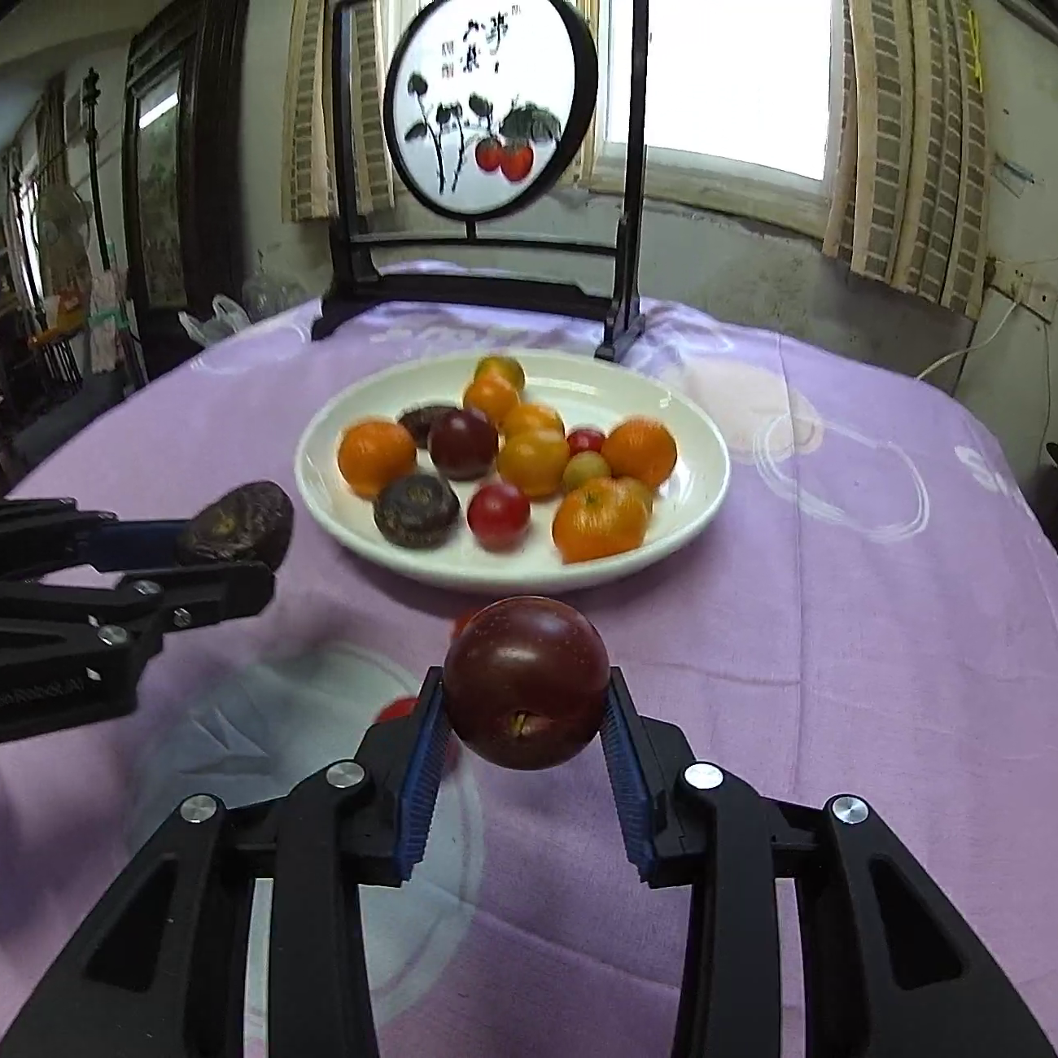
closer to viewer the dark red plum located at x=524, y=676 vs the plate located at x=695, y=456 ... the dark red plum
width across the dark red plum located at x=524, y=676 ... 3 cm
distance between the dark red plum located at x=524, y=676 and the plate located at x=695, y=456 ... 24 cm
